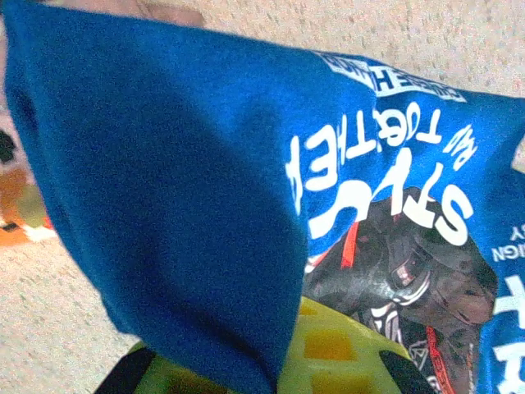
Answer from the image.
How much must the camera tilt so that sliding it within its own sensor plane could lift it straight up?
77 degrees
